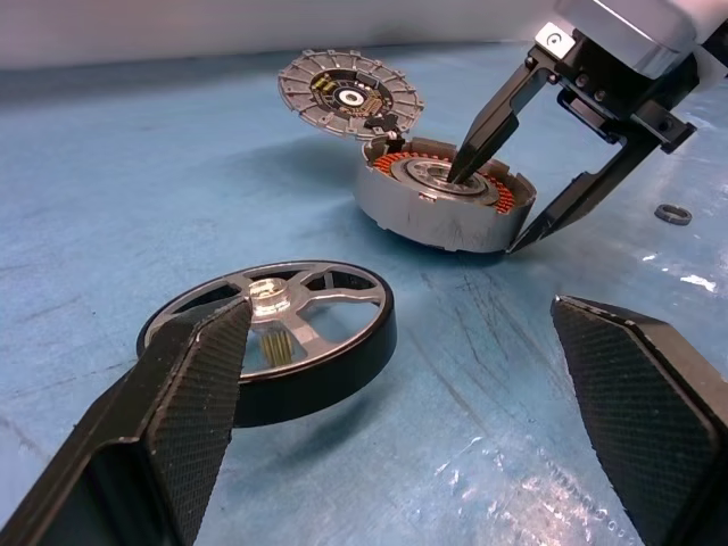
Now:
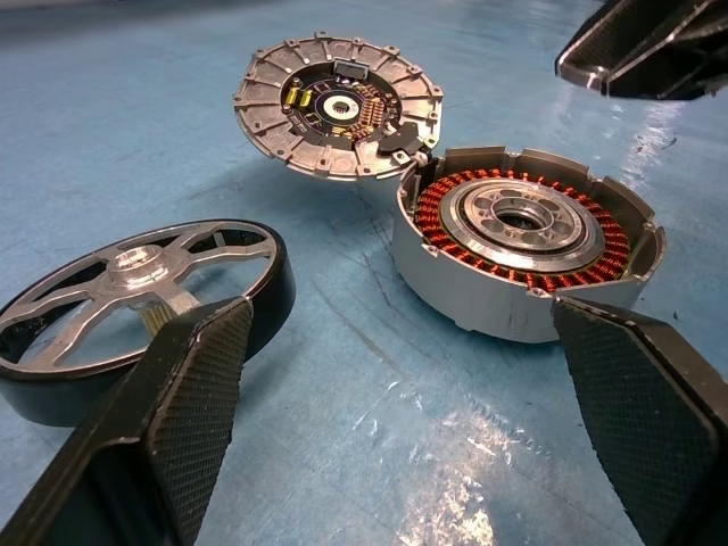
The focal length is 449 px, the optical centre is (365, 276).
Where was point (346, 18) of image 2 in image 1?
[452, 81]
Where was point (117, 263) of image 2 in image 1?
[249, 290]
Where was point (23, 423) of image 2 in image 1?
hidden
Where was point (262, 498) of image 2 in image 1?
[347, 524]
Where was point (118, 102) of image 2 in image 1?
[247, 145]
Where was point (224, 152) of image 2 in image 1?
[334, 199]
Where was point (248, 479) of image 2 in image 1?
[336, 503]
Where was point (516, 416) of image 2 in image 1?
[599, 494]
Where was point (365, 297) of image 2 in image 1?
[455, 351]
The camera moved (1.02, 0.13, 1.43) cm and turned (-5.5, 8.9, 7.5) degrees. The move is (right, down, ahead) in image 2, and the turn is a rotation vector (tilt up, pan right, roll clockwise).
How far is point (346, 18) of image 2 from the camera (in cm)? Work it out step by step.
In image 1: (452, 81)
Lens distortion: small
Corrected for the turn = (452, 81) rotated by (5.5, -8.9, -7.5) degrees = (354, 25)
Shift in x = 354 - 346 = 8 px, too small to triangulate
Depth by eye ≈ 49.3 cm
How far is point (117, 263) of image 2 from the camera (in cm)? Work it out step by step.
In image 1: (249, 290)
Lens distortion: small
Corrected for the turn = (249, 290) rotated by (5.5, -8.9, -7.5) degrees = (171, 267)
Shift in x = 171 - 117 = 54 px
Pixels from centre = 171 - 365 = -194 px
Depth = (focal length · move right - pixels from centre · move ahead) / shift = (449 · 1.02 - (-194) · 1.43) / 54 = (457.98 - (-277.42)) / 54 = 735.4 / 54 = 13.6 cm
